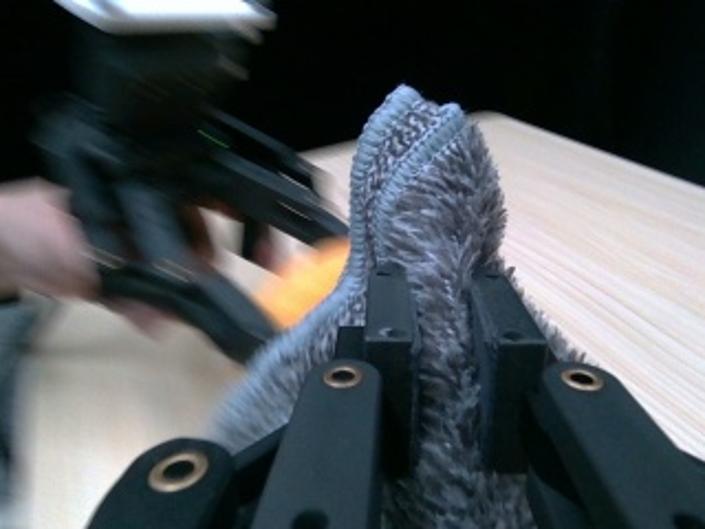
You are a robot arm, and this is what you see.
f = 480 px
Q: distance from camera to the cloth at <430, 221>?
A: Depth: 9.3 cm.
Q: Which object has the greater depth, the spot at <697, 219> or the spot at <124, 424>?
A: The spot at <697, 219>, by depth.
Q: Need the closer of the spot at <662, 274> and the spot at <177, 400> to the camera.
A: The spot at <177, 400> is nearer the lens.
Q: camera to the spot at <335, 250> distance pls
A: I'd estimate 19.1 cm.
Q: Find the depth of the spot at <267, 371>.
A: It's about 9.9 cm away.
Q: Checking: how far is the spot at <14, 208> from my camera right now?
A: Roughly 28.0 cm from the viewpoint.
